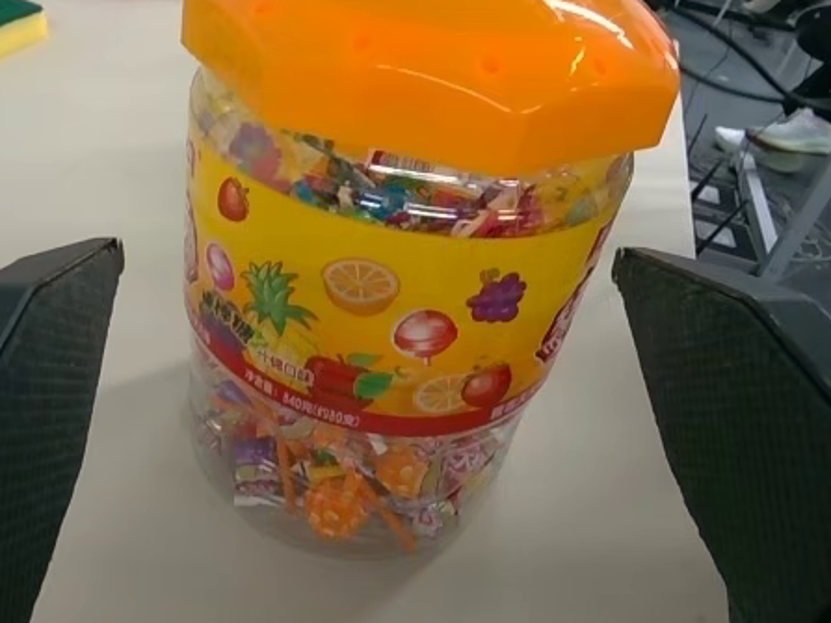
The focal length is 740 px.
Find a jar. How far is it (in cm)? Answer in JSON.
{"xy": [428, 88], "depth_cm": 14.4}
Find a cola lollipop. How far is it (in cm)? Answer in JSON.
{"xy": [424, 333], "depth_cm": 17.7}
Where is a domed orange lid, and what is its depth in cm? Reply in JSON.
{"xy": [437, 30], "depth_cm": 14.7}
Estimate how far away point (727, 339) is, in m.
0.08
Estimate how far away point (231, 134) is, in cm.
17.5
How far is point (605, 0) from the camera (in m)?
0.17
